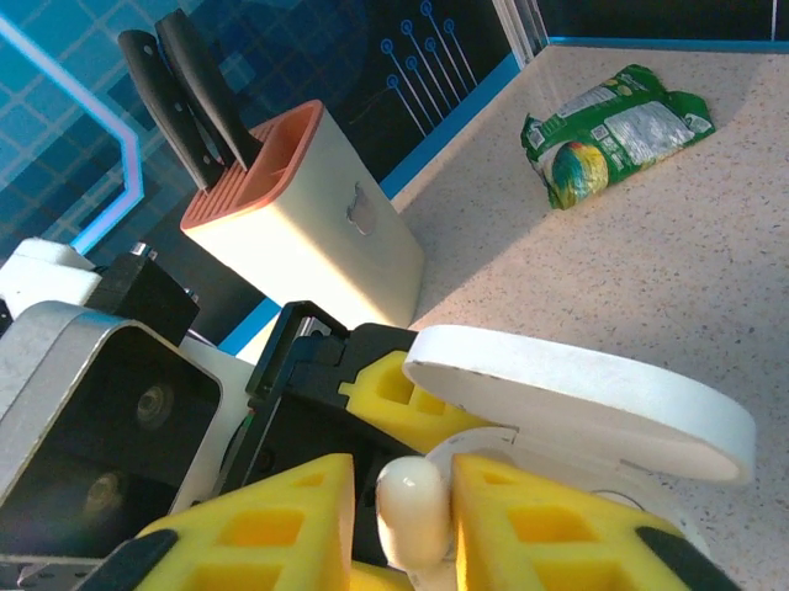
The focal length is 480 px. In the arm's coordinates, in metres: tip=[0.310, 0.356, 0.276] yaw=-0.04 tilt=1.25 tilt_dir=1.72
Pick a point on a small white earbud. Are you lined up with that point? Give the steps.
Small white earbud: at (417, 491)
Going straight down, the gripper lands at: (403, 479)
Error right in the picture ≈ 0.005 m
Error up in the picture ≈ -0.005 m
Picture right, in the arm's axes = (cos(yaw), sin(yaw)) = (cos(-0.04), sin(-0.04)) = (0.999, -0.040)
Picture up, in the arm's axes = (-sin(yaw), cos(yaw)) = (0.040, 0.999)
Move = error right × picture right + error up × picture up = 0.005 × (0.999, -0.040) + (-0.005) × (0.040, 0.999) = (0.005, -0.005) m
New position = tip + move = (0.310, 0.356) + (0.005, -0.005) = (0.315, 0.351) m
Length of the move = √(0.005² + (-0.005)²) = 0.007 m
Lined up (within 0.02 m)? 0.007 < 0.02, so yes
